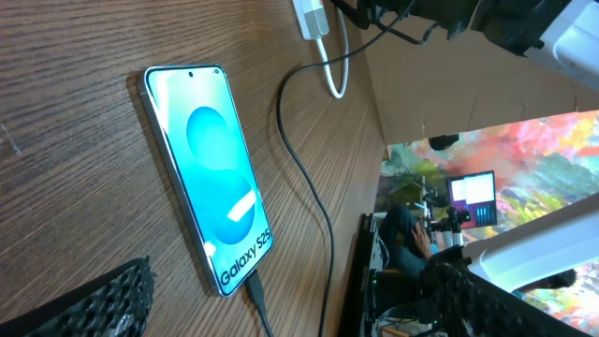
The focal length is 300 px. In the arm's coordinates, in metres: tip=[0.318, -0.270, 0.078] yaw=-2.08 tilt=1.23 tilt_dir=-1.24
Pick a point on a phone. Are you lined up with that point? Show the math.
Phone: at (185, 92)
Where the gripper would land if lowered straight down: (114, 273)
Error right in the image ≈ 0.018 m
Error up in the image ≈ 0.103 m
Image right, in the arm's axes = (cos(yaw), sin(yaw)) = (cos(-2.08), sin(-2.08)) = (-0.487, -0.873)
Image up, in the arm's axes = (-sin(yaw), cos(yaw)) = (0.873, -0.487)
Move = error right × image right + error up × image up = 0.018 × (-0.487, -0.873) + 0.103 × (0.873, -0.487) = (0.081, -0.066) m
New position = tip + move = (0.318, -0.270) + (0.081, -0.066) = (0.399, -0.336) m
Distance to move = √(0.081² + (-0.066)²) = 0.104 m
Lined up (within 0.02 m)? 0.104 ≥ 0.02, so no
